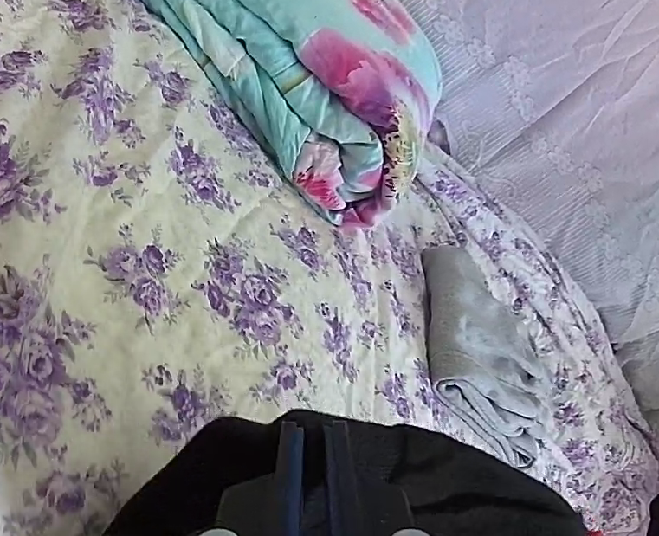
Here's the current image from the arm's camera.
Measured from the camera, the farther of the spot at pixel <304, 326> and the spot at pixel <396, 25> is the spot at pixel <396, 25>.
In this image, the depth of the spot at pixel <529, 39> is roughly 72.6 centimetres.
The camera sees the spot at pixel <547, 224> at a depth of 85.4 centimetres.
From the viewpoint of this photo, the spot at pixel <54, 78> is 25.8 centimetres away.
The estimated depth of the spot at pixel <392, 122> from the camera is 42.9 centimetres.
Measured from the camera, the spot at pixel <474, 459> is 17.2 centimetres away.
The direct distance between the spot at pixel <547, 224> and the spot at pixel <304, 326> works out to 64.3 centimetres.
